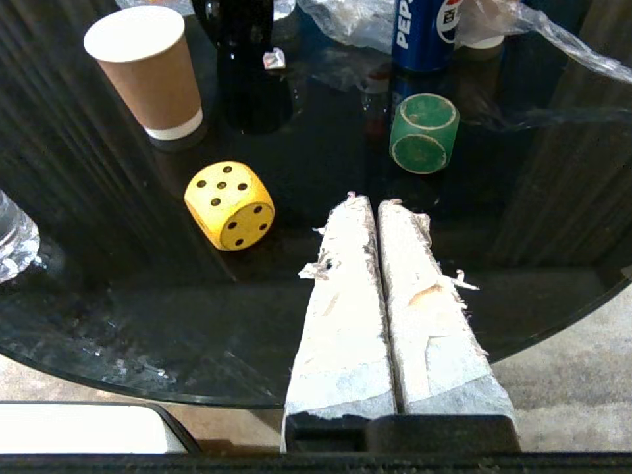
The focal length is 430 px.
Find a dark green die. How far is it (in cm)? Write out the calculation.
Position in the image: (424, 133)
Edges: (414, 173), (431, 93)
Size in pixels = √((431 − 414)² + (173 − 93)²) = 82 px
True size ≈ 6.6 cm
Distance = focal length × true size / size in pixels = 430 × 6.6 / 82 = 34.6 cm
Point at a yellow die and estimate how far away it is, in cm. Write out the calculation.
Position in the image: (230, 205)
Edges: (206, 166), (256, 243)
Size in pixels = √((256 − 206)² + (243 − 166)²) = 92 px
True size ≈ 6.8 cm
Distance = focal length × true size / size in pixels = 430 × 6.8 / 92 = 31.8 cm
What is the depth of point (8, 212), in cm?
30.6
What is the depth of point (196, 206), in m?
0.297
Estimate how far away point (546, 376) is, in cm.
68.7
